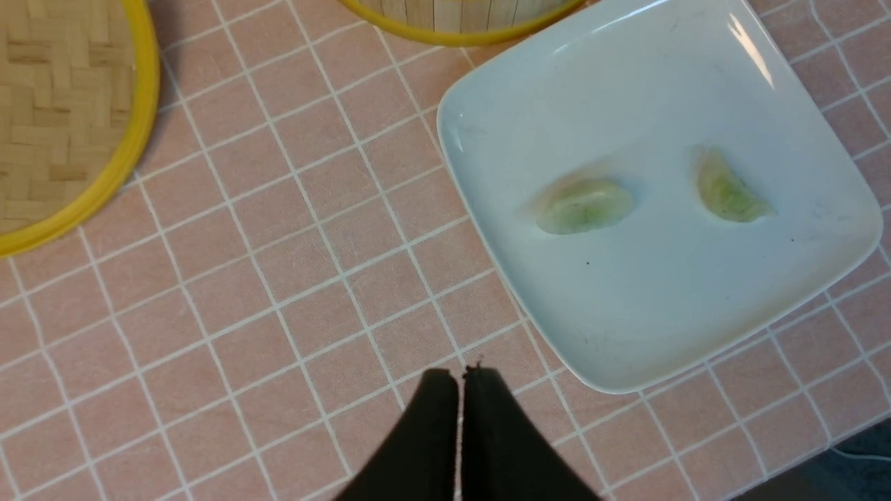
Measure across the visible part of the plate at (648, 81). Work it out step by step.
Actual size ≈ 23.9 cm
Opposite edges: (501, 272), (801, 85)
Apparent size = √((801 − 501)² + (272 − 85)²) = 354 px
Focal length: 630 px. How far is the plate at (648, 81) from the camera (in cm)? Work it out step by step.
Distance from the camera = focal length × actual size / apparent size = 630 × 23.9 / 354 = 42.5 cm
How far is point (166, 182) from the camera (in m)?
0.422
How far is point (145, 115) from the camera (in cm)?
41.3
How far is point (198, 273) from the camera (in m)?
0.414
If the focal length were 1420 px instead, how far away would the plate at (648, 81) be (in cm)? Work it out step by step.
Distance from the camera = focal length × actual size / apparent size = 1420 × 23.9 / 354 = 95.9 cm
